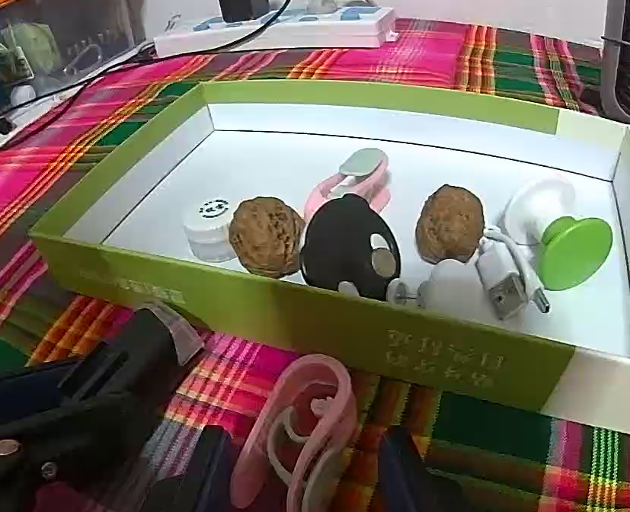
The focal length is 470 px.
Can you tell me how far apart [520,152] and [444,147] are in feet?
0.131

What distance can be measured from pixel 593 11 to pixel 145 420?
525 mm

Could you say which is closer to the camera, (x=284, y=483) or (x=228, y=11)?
(x=284, y=483)

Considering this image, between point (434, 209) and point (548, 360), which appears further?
point (434, 209)

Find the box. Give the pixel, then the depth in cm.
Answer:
(304, 305), 13.0 cm

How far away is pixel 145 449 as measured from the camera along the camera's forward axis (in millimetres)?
131

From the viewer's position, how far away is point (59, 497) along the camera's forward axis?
119mm

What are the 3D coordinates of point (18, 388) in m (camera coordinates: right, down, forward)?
(-0.093, 0.039, 0.121)

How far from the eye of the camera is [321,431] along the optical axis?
0.114 m

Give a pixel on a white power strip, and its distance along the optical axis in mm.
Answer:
(273, 24), 414 mm

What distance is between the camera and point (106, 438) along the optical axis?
0.112 meters

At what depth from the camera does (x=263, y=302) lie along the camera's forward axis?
136 mm

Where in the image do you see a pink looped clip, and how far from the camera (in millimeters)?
(300, 443), 118 millimeters

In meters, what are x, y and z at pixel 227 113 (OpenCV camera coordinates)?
(-0.052, -0.087, 0.271)

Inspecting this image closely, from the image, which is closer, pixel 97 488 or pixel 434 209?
pixel 97 488

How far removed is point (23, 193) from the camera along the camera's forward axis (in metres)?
0.282

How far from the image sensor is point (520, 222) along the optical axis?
0.526 ft

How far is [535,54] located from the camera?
371mm

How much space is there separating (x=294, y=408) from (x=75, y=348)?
98 millimetres

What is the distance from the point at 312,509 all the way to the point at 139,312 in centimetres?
8.3
